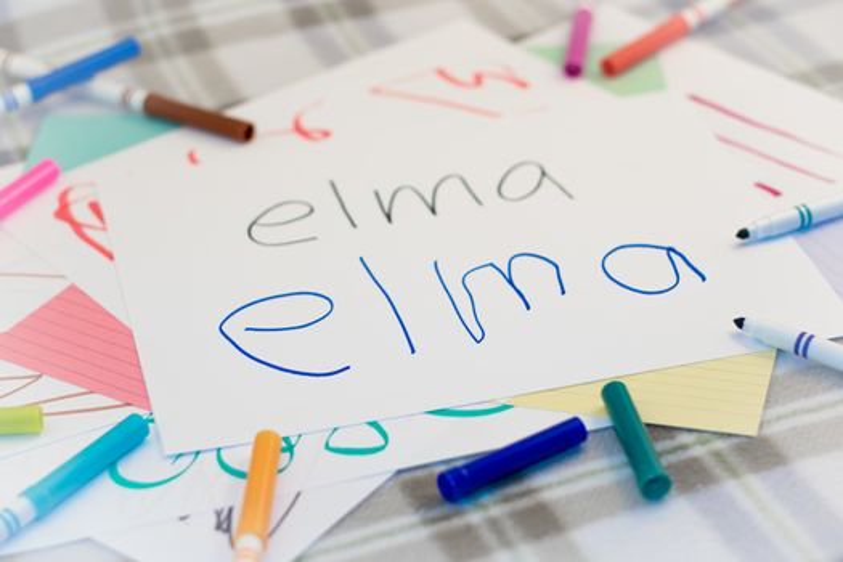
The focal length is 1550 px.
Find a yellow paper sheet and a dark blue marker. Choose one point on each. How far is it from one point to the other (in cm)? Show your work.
Yellow paper sheet: at (680, 395), depth: about 50.3 cm
Dark blue marker: at (509, 460), depth: about 48.1 cm
Offset across the image: about 5.9 cm
Depth offset = 50.3 - 48.1 = 2.2 cm
Total distance = sqrt(offset across the image^2 + depth offset^2) = sqrt(5.9^2 + 2.2^2) = 6.3 cm
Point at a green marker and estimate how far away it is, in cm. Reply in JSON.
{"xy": [636, 442], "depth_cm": 48.2}
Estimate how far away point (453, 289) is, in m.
0.541
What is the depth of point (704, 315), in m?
0.527
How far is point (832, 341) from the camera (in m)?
0.517
